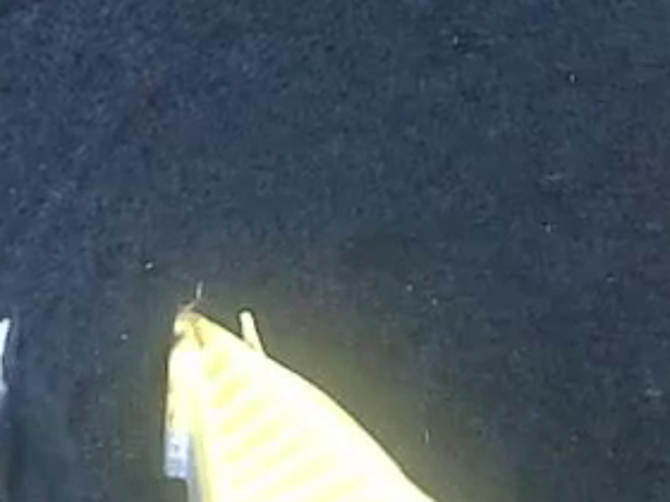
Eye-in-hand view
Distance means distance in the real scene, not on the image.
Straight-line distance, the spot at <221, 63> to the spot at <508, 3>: 6.5 centimeters.
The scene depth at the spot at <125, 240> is 18.7 centimeters.
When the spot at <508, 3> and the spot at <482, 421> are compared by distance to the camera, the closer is the spot at <482, 421>.
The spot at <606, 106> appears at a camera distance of 23.0 centimeters.
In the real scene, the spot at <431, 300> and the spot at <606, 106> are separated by 6.0 centimeters, point to point.
